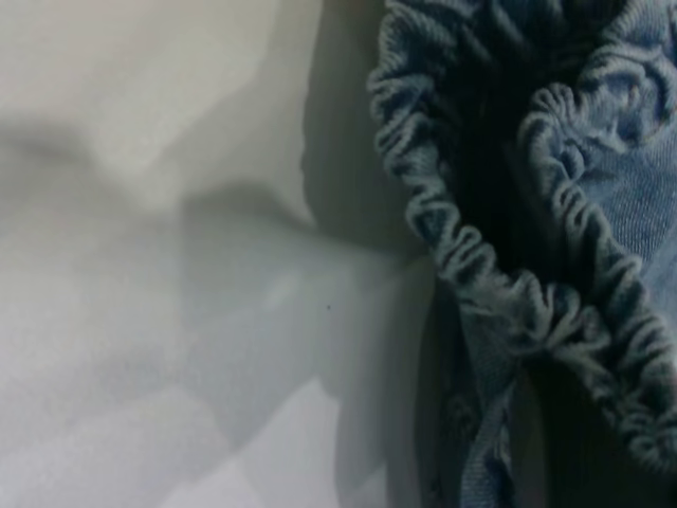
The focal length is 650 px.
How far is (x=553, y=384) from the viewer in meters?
0.114

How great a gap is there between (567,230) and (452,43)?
43mm

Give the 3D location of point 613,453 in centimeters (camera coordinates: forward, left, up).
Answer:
(10.1, -4.1, -3.0)

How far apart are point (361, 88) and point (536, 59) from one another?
37 mm

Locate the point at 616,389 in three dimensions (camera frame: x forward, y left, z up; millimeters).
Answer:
(113, -47, -22)

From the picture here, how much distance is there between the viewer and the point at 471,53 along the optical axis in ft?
0.432

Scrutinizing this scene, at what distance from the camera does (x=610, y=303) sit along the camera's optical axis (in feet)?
0.382

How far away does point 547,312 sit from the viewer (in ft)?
0.387

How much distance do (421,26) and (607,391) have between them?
0.076 meters

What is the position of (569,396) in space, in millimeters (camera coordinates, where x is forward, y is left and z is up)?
(111, -38, -23)

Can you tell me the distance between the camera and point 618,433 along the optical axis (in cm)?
10.7

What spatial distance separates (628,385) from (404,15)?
8.0 cm

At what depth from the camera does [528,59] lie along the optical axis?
0.436ft

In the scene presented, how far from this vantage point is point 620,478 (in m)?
0.090

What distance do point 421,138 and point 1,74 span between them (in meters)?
0.075

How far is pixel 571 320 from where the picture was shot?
0.118m

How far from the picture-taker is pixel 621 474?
0.092 m
